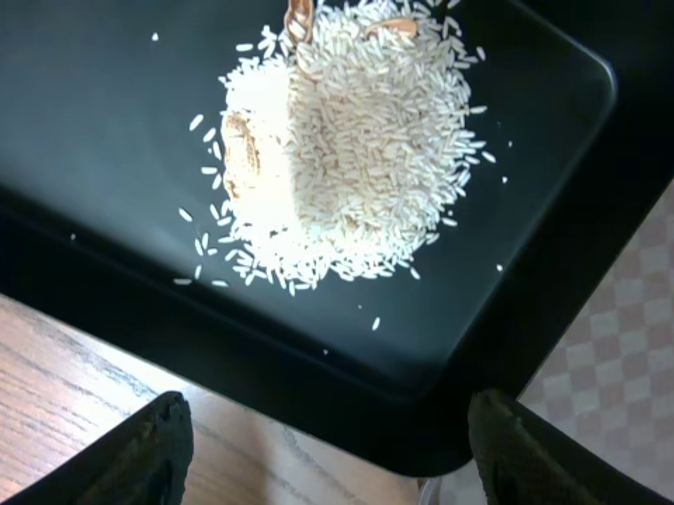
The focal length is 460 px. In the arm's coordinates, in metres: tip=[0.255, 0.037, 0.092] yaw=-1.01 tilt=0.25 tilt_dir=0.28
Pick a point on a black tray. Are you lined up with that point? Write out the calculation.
Black tray: pixel (16, 114)
Where the gripper would land: (308, 282)
Error right in the picture ≈ -0.112 m
Error up in the picture ≈ 0.068 m
Picture right, in the arm's axes = (cos(yaw), sin(yaw)) = (cos(-1.01), sin(-1.01)) = (0.532, -0.847)
Picture up, in the arm's axes = (-sin(yaw), cos(yaw)) = (0.847, 0.532)
Move = error right × picture right + error up × picture up = -0.112 × (0.532, -0.847) + 0.068 × (0.847, 0.532) = (-0.002, 0.131) m
Target = tip + move = (0.255, 0.037) + (-0.002, 0.131) = (0.253, 0.168) m
Length of the move = √((-0.002)² + 0.131²) = 0.131 m
Lined up (within 0.02 m)? 0.131 ≥ 0.02, so no
